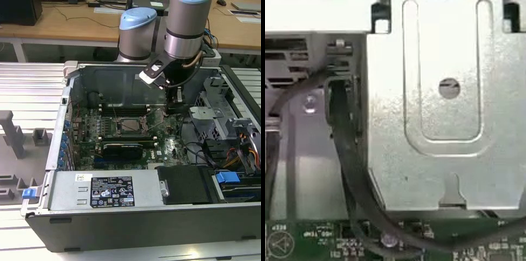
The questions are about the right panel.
> What's the distance to the grey metal drive cage at column 450, row 84 from the camera position?
(A) 14.2 cm
(B) 28.8 cm
(C) 7.0 cm
(D) 58.3 cm
(A)
> What is the distance between the camera and the spot at pixel column 277, row 102?
(A) 11.4 cm
(B) 22.3 cm
(C) 84.3 cm
(D) 43.3 cm
(B)
> is the spot at pixel column 314, row 195 further away than 40 cm from cam
(A) No
(B) Yes
(A)
> which one closer to camera, the spot at pixel column 517, row 14 or the spot at pixel column 306, row 120?
(A) the spot at pixel column 517, row 14
(B) the spot at pixel column 306, row 120
(A)
